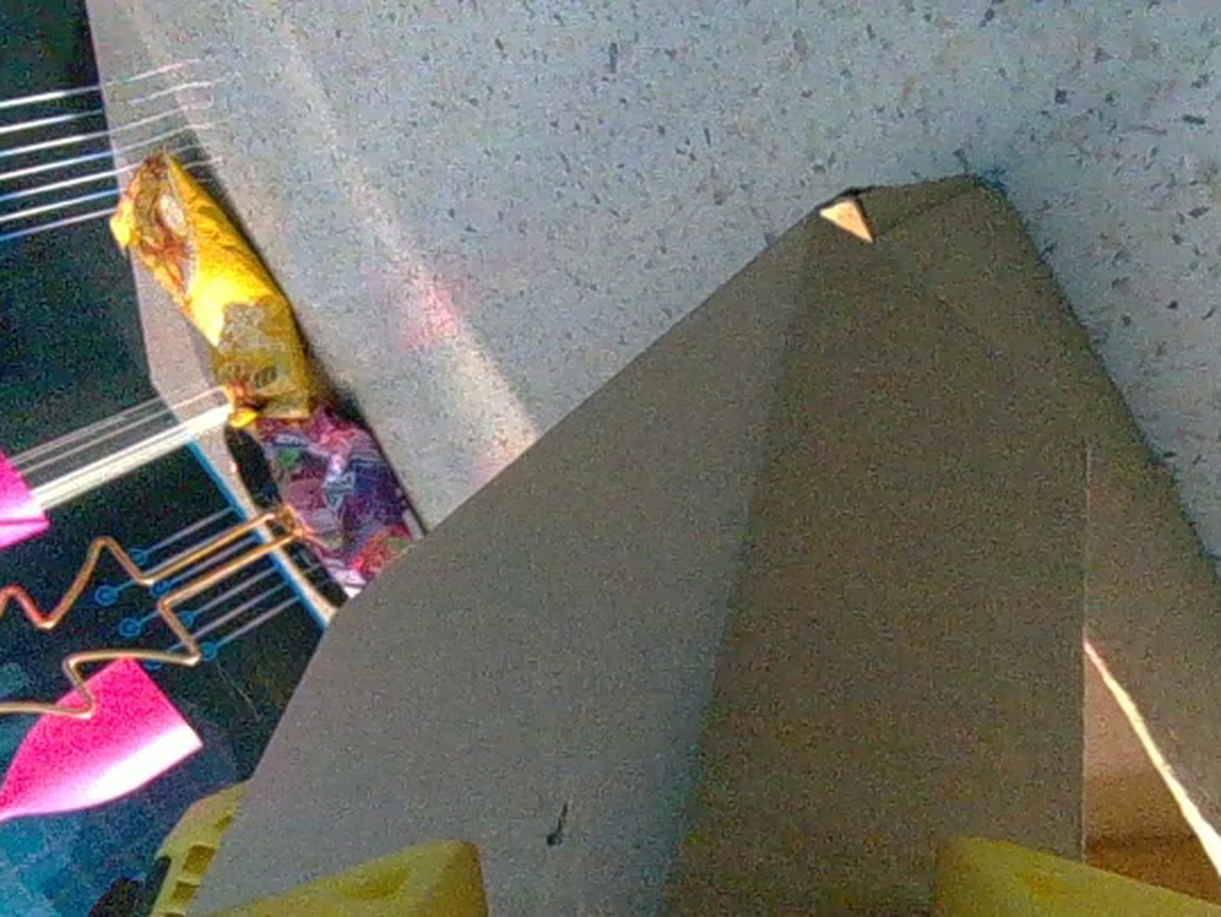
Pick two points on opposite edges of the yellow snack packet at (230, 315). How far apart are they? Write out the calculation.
Real size ~ 14.6 cm
Opposite edges: (139, 171), (295, 418)
Size in the image = sqrt((295 - 139)**2 + (418 - 171)**2) = 292 px
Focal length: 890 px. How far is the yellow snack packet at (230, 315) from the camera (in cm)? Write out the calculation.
Distance from the camera = focal length * real size / size in the image = 890 * 14.6 / 292 = 44.5 cm
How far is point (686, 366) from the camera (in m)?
0.139
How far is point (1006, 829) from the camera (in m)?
0.107
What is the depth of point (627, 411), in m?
0.150
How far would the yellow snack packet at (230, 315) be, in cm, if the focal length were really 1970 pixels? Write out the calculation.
Distance from the camera = focal length * real size / size in the image = 1970 * 14.6 / 292 = 98.5 cm
